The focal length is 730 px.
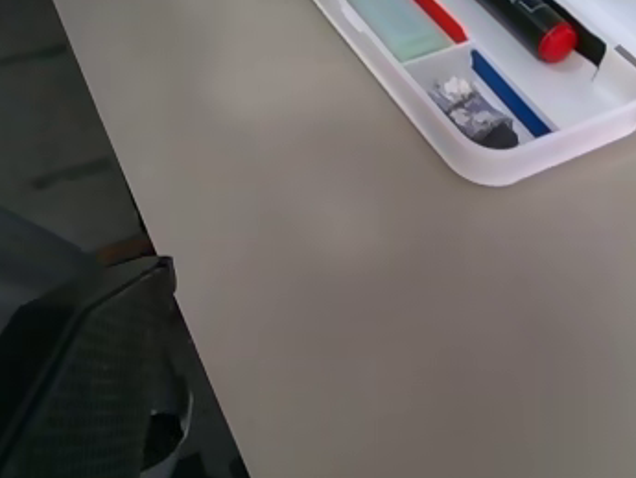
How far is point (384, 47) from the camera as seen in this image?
30.0cm

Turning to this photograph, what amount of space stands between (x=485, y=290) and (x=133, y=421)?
0.175 m

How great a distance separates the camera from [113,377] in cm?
8.2

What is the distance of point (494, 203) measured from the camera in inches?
10.50

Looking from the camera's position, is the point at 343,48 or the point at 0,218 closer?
the point at 343,48

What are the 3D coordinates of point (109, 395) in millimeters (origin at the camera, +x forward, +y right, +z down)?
(80, -22, 17)

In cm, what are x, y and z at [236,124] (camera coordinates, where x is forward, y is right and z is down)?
(30.1, -3.3, -4.7)

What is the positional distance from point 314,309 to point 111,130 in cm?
12.2

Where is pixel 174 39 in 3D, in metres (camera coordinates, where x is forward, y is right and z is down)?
(0.337, -0.066, -0.092)

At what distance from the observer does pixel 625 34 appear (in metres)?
0.291

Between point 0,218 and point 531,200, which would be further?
point 0,218

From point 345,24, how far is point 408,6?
0.099 ft

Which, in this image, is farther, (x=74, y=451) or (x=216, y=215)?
(x=216, y=215)

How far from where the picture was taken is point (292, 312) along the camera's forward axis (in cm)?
24.3

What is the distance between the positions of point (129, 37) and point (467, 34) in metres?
0.155

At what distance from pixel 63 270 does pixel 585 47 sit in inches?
15.13

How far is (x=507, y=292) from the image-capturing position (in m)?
0.243

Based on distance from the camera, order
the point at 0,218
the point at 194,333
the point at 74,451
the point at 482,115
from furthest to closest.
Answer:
1. the point at 0,218
2. the point at 482,115
3. the point at 194,333
4. the point at 74,451

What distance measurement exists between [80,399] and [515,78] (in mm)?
266

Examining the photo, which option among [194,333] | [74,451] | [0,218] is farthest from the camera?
[0,218]

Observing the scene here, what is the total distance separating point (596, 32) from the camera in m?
0.296

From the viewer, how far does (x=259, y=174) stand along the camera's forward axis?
0.927 feet

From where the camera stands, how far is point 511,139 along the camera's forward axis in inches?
10.73
